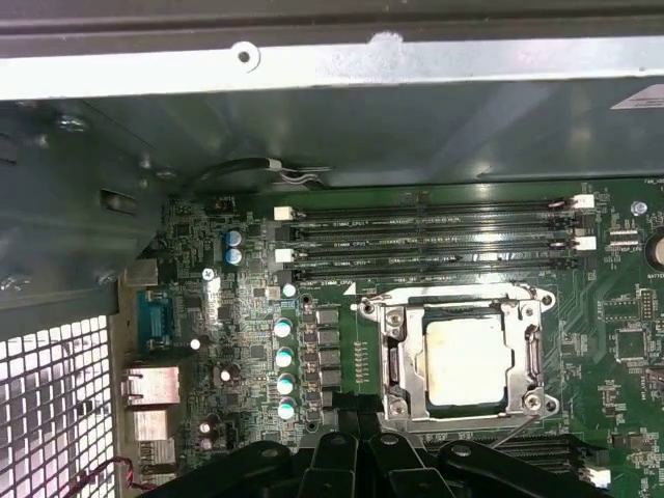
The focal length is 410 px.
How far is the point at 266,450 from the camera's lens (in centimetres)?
10.5

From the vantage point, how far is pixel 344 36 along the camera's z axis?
0.219 ft

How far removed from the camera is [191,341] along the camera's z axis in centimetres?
21.5

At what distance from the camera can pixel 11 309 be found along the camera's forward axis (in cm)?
12.3

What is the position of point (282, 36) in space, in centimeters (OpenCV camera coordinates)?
(-0.8, -3.5, 6.7)

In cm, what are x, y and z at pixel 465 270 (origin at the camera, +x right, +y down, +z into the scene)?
(7.1, 0.9, 21.7)

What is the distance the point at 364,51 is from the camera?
2.63 inches

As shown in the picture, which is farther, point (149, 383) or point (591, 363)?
point (591, 363)

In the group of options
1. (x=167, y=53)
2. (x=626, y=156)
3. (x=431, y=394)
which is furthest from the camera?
(x=431, y=394)

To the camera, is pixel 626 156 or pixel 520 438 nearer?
pixel 626 156

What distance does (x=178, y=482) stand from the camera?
0.09 metres

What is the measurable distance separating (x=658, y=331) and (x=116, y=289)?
27.8cm

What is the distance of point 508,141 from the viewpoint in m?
0.15

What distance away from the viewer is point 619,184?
220 millimetres

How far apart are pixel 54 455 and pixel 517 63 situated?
0.18m

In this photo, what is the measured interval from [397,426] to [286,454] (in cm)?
12.5

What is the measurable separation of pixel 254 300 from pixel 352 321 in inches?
2.07

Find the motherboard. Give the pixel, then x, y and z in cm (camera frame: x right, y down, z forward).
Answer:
[342,312], at (0.6, 3.1, 21.7)
